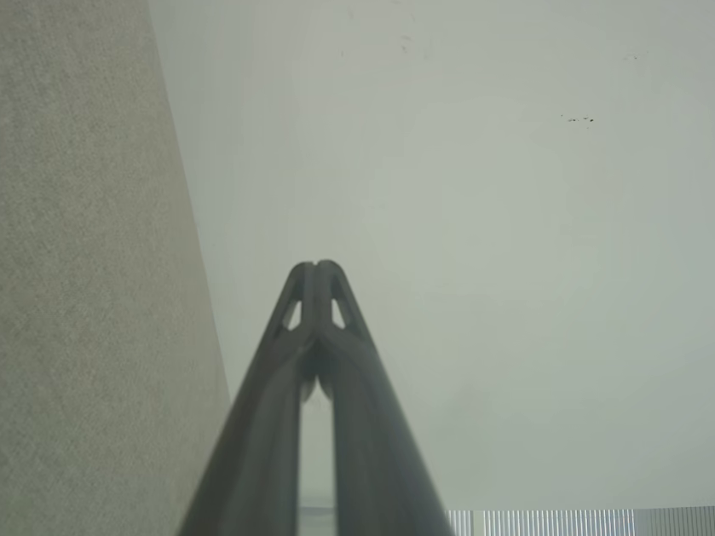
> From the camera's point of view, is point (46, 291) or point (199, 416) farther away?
point (199, 416)
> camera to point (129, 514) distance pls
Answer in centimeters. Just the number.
27.6
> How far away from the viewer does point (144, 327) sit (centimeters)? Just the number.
29.1
